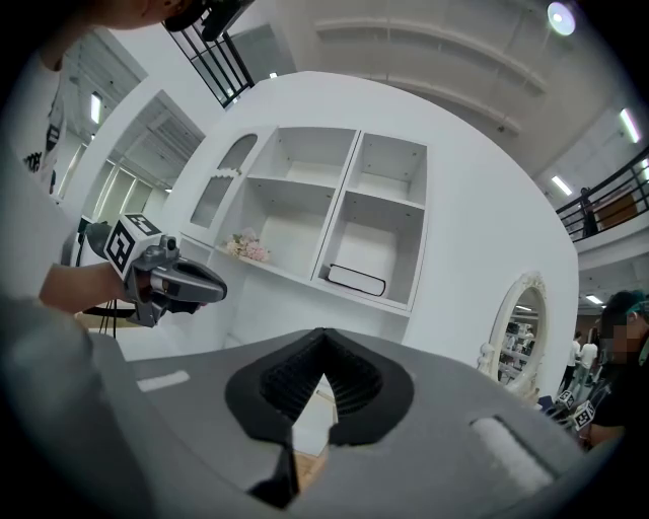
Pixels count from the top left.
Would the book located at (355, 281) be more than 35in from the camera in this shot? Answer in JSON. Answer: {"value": false}
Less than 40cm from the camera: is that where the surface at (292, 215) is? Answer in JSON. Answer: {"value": false}
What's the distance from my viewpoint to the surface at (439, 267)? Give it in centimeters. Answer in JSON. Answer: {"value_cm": 59.1}
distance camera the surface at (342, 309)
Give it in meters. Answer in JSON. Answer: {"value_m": 0.616}
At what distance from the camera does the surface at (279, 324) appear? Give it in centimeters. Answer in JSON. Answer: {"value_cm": 64.4}
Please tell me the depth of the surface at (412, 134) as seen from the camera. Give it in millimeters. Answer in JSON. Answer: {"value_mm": 749}
